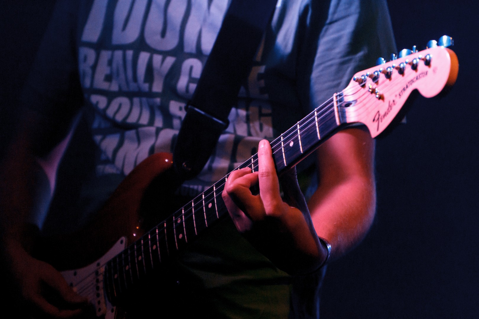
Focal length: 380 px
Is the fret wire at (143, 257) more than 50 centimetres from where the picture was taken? Yes.
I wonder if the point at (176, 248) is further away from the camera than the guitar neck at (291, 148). Yes.
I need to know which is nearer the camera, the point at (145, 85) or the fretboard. The fretboard.
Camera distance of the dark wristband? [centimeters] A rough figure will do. 53 centimetres.
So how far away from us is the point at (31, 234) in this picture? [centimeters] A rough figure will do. 79 centimetres.
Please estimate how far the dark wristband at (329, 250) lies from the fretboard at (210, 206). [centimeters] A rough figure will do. 18 centimetres.
